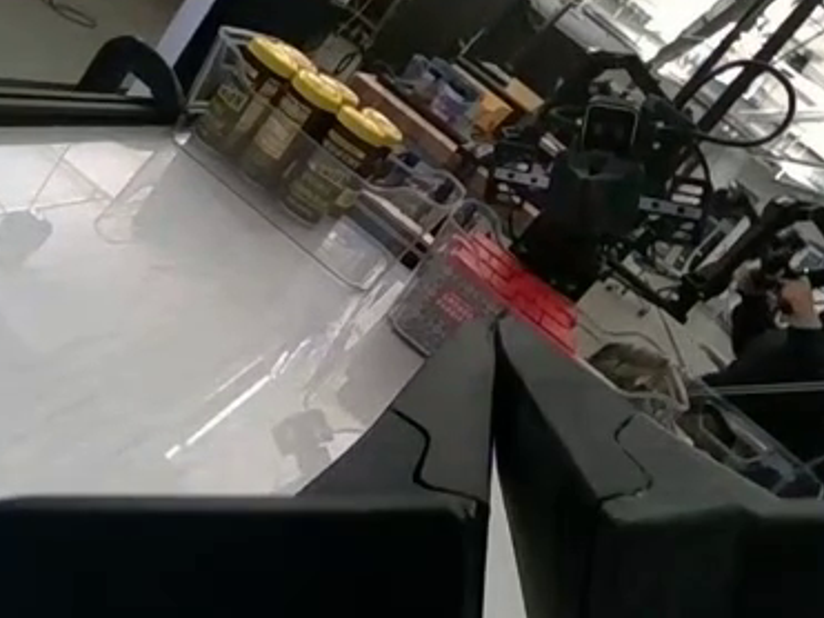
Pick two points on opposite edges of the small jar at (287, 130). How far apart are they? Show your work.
Physical size ≈ 11.2 cm
Edges: (250, 176), (330, 80)
Size in pixels = sqrt((330 - 250)^2 + (176 - 80)^2) = 125 px
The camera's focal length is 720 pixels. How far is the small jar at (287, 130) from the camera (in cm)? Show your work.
Depth = focal length * physical size / size in pixels = 720 * 11.2 / 125 = 64.5 cm
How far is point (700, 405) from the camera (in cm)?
72.9
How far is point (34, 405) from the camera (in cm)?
30.0
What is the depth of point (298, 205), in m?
0.656
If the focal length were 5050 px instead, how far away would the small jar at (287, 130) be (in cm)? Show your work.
Depth = focal length * physical size / size in pixels = 5050 * 11.2 / 125 = 452.5 cm
